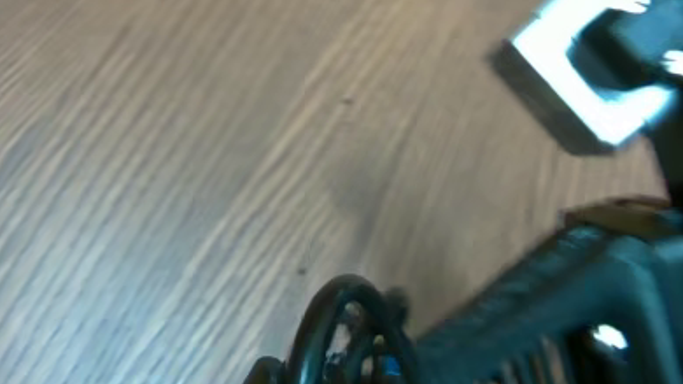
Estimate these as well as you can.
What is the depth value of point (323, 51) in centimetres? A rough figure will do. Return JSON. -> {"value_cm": 39}
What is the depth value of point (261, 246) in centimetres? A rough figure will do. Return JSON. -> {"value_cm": 32}
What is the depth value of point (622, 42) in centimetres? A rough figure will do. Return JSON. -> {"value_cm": 13}
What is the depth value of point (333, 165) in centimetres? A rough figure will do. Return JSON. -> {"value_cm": 36}
